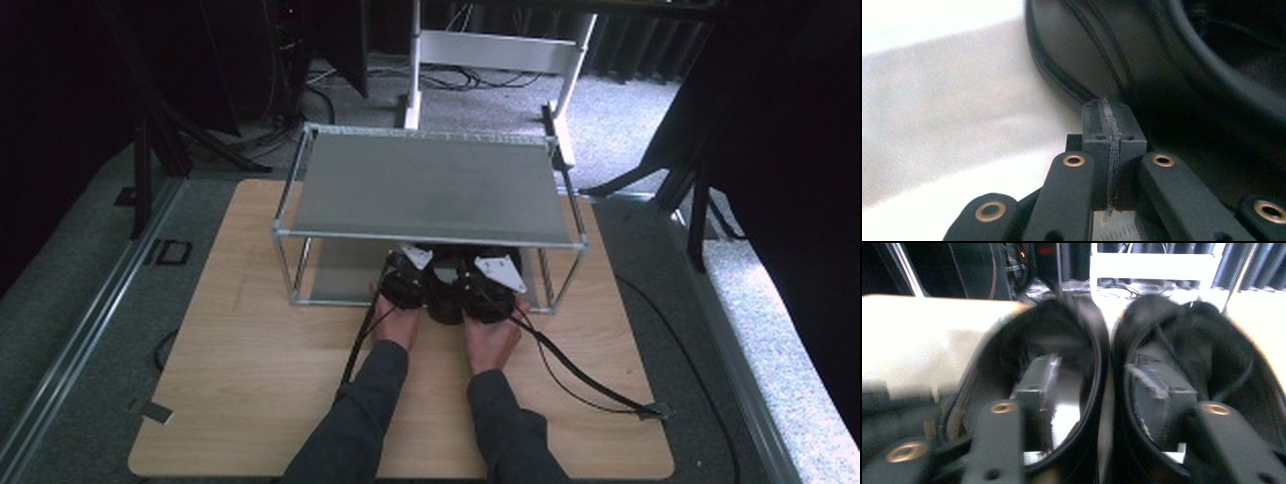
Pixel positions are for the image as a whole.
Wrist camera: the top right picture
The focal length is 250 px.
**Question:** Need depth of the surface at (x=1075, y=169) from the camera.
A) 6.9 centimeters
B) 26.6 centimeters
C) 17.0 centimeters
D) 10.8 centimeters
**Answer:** A

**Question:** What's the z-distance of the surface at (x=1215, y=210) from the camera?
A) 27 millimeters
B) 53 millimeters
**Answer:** B

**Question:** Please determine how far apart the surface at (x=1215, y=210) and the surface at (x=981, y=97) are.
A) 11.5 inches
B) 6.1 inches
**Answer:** B

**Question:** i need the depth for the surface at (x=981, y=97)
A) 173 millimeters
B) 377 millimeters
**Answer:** A

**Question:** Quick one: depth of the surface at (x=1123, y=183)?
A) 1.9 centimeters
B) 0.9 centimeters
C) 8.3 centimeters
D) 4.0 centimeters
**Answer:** C

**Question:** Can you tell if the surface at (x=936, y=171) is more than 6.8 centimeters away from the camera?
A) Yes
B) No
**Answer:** A

